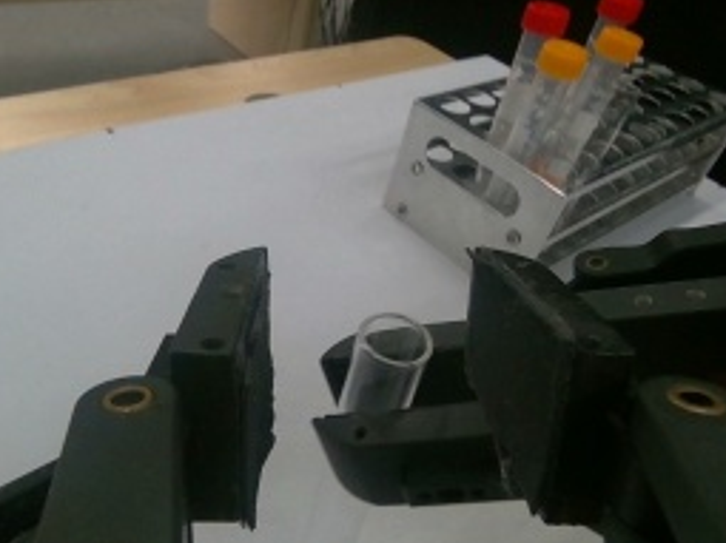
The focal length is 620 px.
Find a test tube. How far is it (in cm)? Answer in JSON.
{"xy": [565, 55], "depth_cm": 27.9}
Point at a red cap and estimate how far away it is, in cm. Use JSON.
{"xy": [545, 21], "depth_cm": 30.0}
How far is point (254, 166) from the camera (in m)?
0.400
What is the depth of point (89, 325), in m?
0.281
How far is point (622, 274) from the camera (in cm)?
14.5
